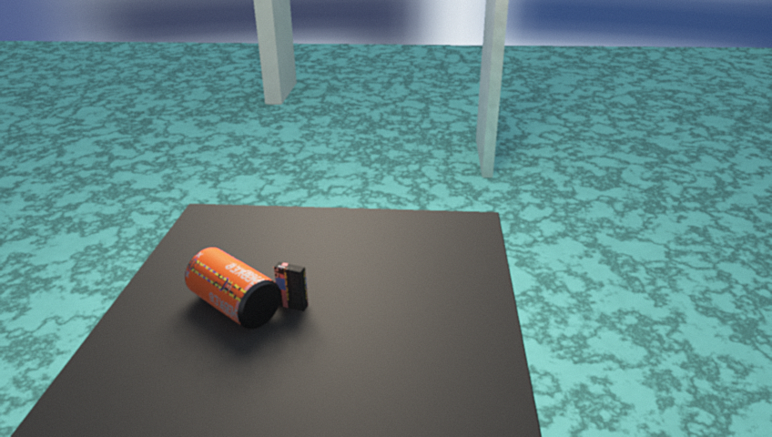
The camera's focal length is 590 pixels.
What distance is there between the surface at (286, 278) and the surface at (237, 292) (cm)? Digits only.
6.8
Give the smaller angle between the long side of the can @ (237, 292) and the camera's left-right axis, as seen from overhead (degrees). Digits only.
41
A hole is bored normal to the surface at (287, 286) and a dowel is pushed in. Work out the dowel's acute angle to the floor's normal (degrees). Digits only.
90
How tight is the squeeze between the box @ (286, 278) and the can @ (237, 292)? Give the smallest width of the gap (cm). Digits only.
0.6
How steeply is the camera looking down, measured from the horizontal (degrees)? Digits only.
29
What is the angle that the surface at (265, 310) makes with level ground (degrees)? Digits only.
90
